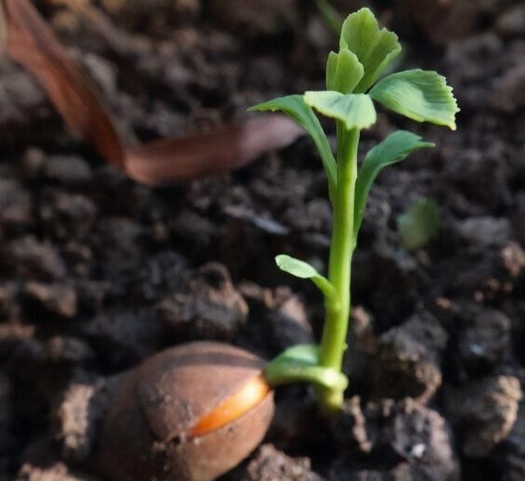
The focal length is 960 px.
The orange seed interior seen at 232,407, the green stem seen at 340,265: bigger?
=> Probably the green stem.
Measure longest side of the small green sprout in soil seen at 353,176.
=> Probably 2.1 in.
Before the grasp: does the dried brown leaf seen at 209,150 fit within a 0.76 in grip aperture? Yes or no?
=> yes
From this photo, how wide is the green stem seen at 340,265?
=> Approximately 0.1 in.
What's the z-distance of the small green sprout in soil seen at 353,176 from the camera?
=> About 5.1 in from the camera.
